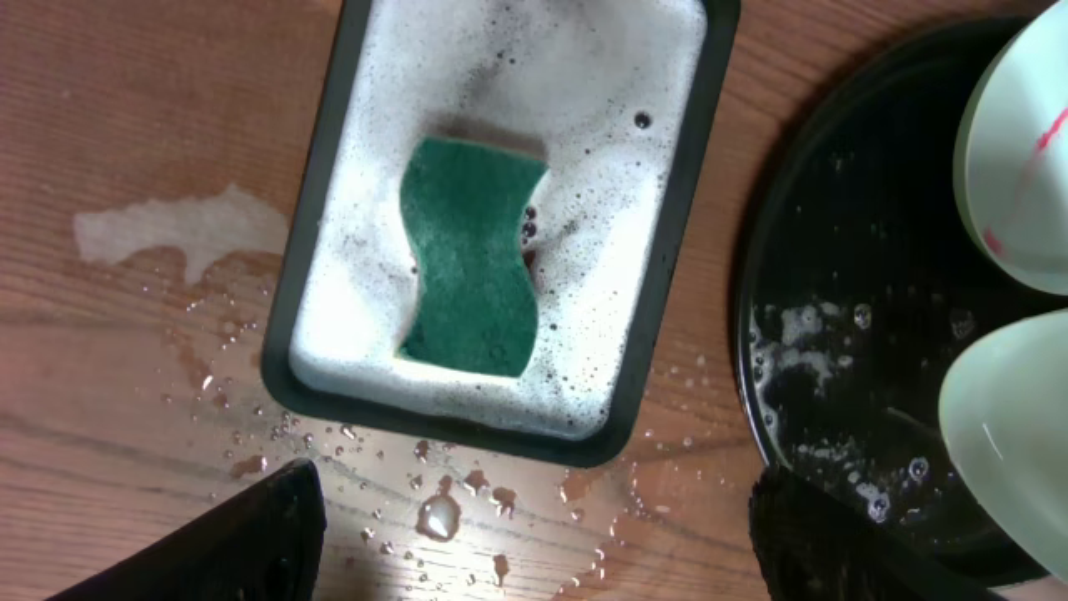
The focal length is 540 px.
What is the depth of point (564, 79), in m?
0.289
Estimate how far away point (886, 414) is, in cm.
34.3
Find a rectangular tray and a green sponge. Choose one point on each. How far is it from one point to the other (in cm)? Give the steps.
Rectangular tray: pixel (584, 448), depth ≈ 29.5 cm
Green sponge: pixel (469, 182), depth ≈ 27.1 cm
Offset in the image plane ≈ 15.1 cm
Depth offset = 29.5 - 27.1 = 2.4 cm
Straight-line distance = √(offset in the image plane² + depth offset²) = √(15.1² + 2.4²) = 15.3 cm
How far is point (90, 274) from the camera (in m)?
0.273
